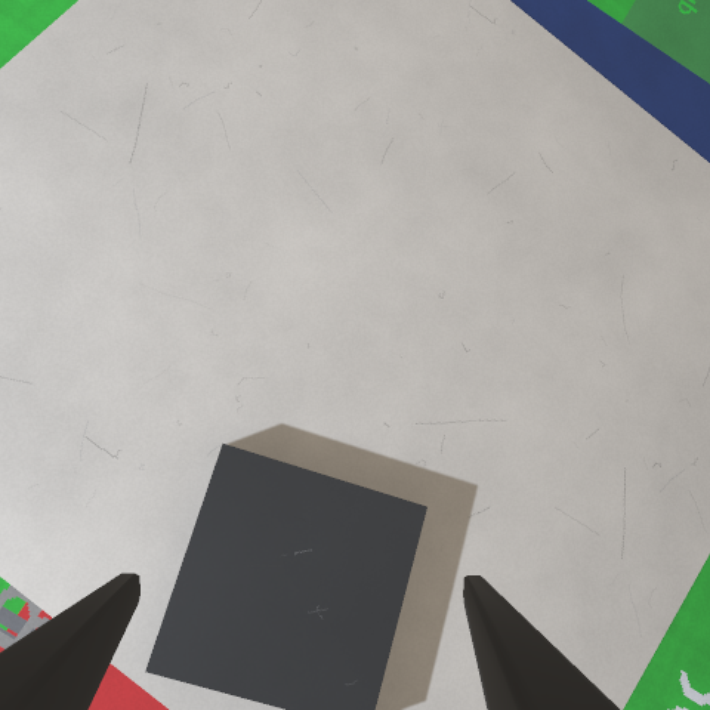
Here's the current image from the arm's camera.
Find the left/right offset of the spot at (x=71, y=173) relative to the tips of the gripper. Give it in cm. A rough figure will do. I'd say 8 centimetres left.
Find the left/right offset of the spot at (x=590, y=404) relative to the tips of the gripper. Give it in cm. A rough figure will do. I'd say 9 centimetres right.
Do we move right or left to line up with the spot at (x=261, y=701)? For the spot at (x=261, y=701), it's left.
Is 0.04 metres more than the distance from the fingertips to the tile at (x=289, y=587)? No
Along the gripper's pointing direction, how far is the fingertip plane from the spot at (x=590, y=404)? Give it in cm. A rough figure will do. Looks like 11 centimetres.
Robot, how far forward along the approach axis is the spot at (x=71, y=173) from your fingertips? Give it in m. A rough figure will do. About 0.11 metres along the axis.
